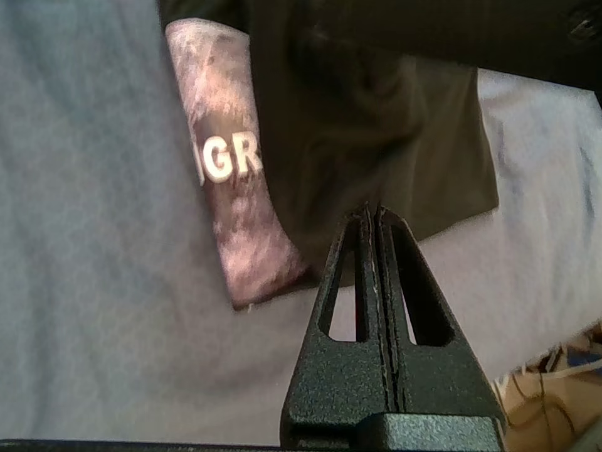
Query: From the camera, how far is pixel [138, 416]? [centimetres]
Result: 18.9cm.
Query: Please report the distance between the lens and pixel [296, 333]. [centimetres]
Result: 23.5cm.
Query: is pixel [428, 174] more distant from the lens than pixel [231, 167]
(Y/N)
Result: Y.
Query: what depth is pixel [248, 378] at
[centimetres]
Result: 21.7cm.
